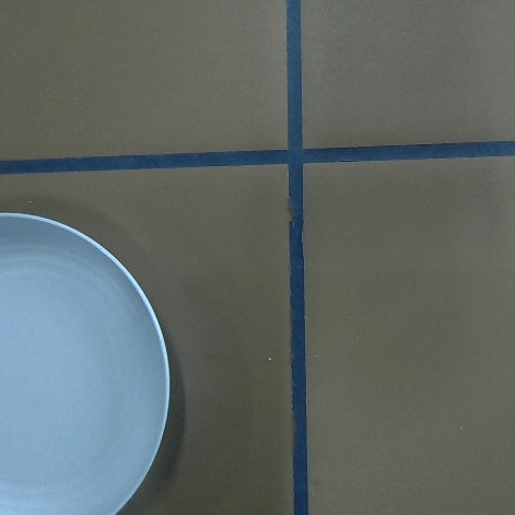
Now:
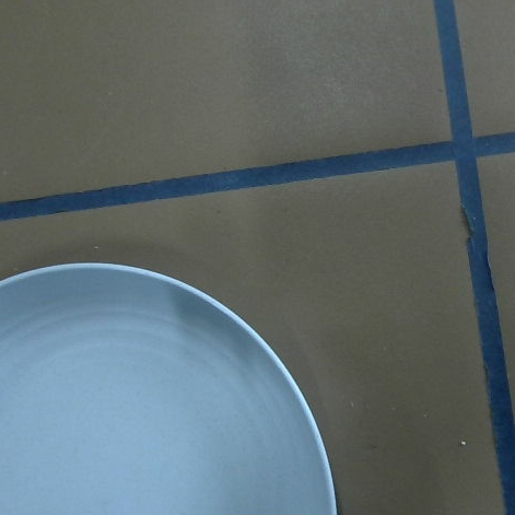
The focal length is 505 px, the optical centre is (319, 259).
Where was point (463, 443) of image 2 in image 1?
[269, 359]
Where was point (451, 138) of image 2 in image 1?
[287, 147]
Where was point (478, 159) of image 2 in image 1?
[304, 164]
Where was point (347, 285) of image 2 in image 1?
[203, 245]
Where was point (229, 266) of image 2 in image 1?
[123, 224]
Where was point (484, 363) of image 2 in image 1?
[291, 307]
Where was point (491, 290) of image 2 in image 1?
[301, 258]
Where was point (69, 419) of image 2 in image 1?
[3, 320]
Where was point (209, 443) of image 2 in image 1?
[98, 344]
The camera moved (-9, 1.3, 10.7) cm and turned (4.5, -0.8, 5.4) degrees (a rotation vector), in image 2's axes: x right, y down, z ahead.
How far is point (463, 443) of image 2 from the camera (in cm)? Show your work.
Same point in image 1: (269, 359)
Lens distortion: small
Without the rotation = (269, 359) rotated by (-4.5, 0.8, -5.4) degrees = (287, 405)
Disparity in x = 287 − 463 = -176 px
Pixels from centre = 287 − 319 = -32 px
Depth = (focal length × move right − pixels from centre × move ahead) / disparity = (505 × (-9) − (-32) × 10.7) / (-176) = (-4545 − (-342.4)) / (-176) = -4202.6 / (-176) = 23.9 cm
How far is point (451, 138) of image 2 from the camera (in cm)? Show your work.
Same point in image 1: (287, 147)
Lens distortion: small
Without the rotation = (287, 147) rotated by (-4.5, 0.8, -5.4) degrees = (286, 191)
Disparity in x = 286 − 451 = -165 px
Pixels from centre = 286 − 319 = -33 px
Depth = (focal length × move right − pixels from centre × move ahead) / disparity = (505 × (-9) − (-33) × 10.7) / (-165) = (-4545 − (-353.1)) / (-165) = -4191.9 / (-165) = 25.4 cm
